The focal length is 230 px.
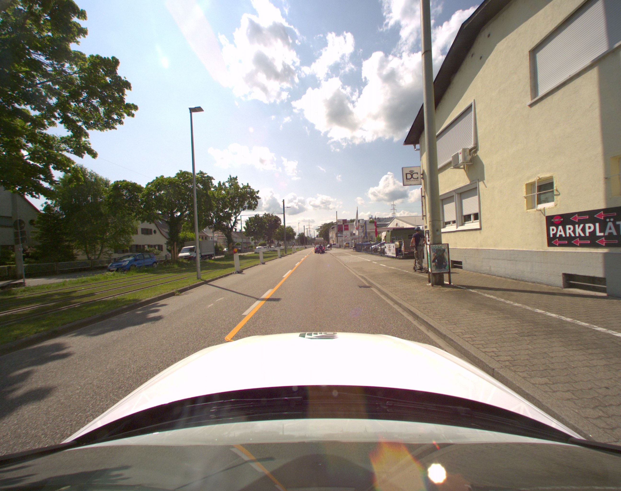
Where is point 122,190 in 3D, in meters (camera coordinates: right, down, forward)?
(-18.01, -4.90, 21.74)

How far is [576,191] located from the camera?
540cm

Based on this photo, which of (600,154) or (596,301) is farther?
(600,154)

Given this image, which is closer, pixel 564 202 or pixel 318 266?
pixel 564 202

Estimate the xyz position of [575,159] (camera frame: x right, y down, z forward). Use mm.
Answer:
(6034, -1943, 5382)

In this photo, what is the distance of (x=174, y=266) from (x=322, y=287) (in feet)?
61.0

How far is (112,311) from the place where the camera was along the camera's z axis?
599cm

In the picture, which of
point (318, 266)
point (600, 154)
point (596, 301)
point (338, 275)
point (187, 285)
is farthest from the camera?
point (318, 266)

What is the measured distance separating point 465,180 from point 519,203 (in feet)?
9.06

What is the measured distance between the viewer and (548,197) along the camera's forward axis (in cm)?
623

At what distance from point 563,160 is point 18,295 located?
19.4 m

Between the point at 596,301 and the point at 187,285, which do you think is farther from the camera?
the point at 187,285

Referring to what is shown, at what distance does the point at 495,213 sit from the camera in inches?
309

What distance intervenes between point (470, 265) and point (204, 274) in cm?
1405

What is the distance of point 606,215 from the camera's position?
484 cm

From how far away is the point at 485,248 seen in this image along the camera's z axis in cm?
837

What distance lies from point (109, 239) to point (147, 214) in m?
7.37

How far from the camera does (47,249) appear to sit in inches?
845

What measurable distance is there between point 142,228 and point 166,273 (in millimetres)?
29411

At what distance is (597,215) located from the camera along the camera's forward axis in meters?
4.99

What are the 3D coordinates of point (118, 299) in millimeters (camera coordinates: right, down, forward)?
(-6350, 1771, 7510)

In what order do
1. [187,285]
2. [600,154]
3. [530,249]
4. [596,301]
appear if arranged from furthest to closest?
[187,285] → [530,249] → [600,154] → [596,301]

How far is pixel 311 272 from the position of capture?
42.1 ft
